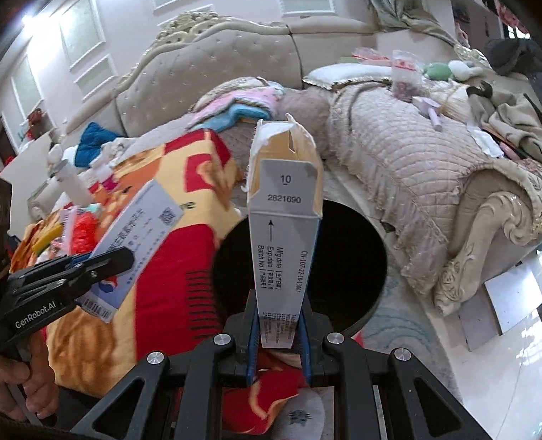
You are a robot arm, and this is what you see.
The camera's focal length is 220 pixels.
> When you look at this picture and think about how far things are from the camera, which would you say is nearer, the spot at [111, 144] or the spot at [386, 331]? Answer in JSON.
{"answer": "spot at [386, 331]"}
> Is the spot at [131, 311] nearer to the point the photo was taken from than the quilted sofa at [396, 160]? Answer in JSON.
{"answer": true}
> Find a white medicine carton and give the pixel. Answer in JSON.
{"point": [286, 217]}
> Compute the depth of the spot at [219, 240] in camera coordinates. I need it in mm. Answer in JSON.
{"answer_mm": 297}
